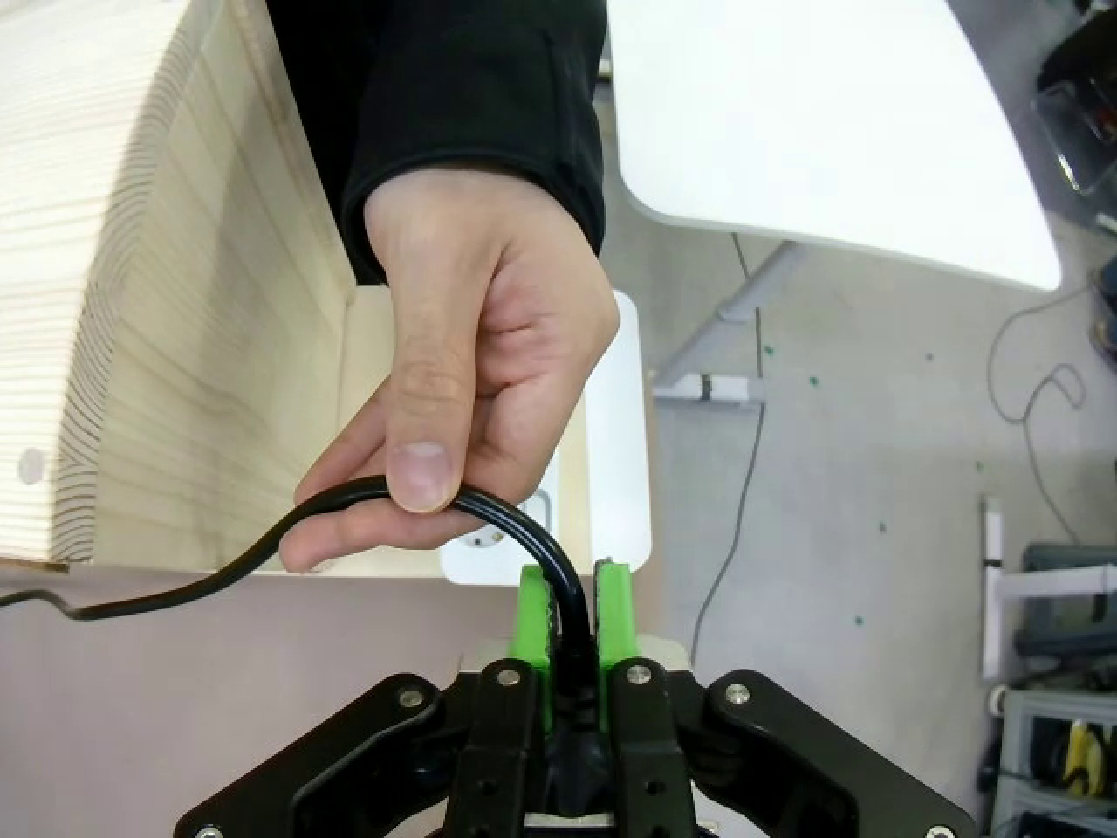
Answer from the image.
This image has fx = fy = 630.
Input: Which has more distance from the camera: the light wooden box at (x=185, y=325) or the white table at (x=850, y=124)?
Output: white table
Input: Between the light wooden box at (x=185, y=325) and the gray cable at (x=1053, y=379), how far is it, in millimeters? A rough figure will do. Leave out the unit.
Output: 2356
